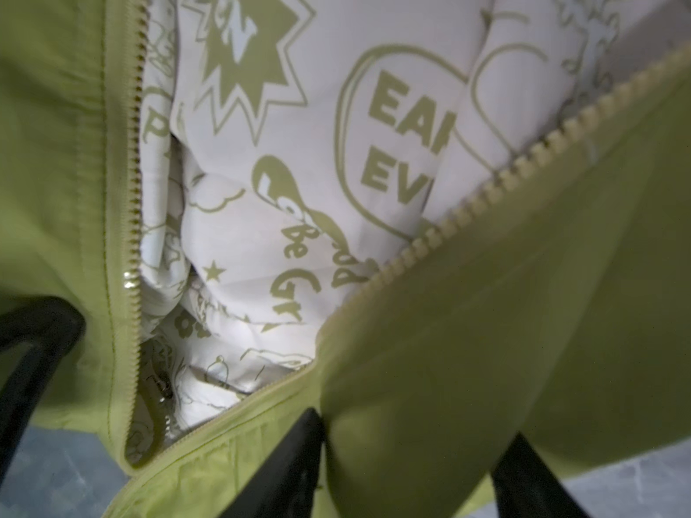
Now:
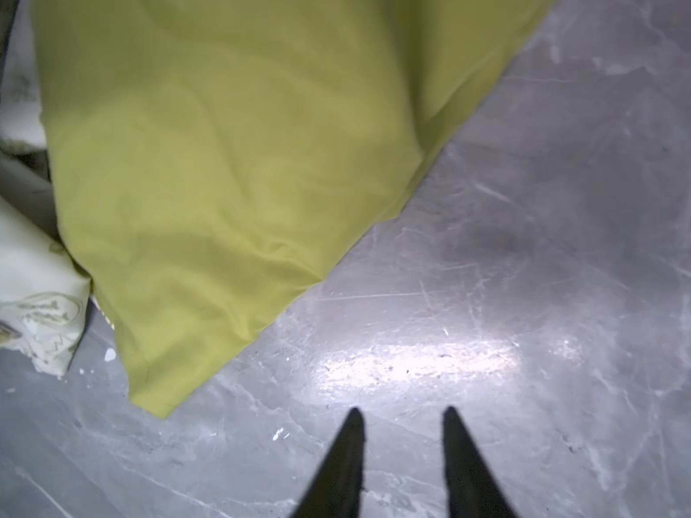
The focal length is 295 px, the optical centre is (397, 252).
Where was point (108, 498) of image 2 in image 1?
out of view
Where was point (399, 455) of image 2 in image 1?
out of view
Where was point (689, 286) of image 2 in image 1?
out of view
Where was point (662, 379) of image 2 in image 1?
out of view
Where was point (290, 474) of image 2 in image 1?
out of view
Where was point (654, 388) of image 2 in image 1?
out of view
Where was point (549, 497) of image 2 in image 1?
out of view
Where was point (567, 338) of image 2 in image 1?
out of view
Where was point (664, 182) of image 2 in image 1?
out of view
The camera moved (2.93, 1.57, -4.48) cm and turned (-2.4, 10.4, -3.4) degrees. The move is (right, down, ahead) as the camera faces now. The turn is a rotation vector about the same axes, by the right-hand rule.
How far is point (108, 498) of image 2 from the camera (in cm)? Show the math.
Match in image 1: out of view, so can't triangulate
Depth ~ 24.5 cm
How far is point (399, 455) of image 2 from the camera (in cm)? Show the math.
Match in image 1: out of view, so can't triangulate
Depth ~ 18.0 cm
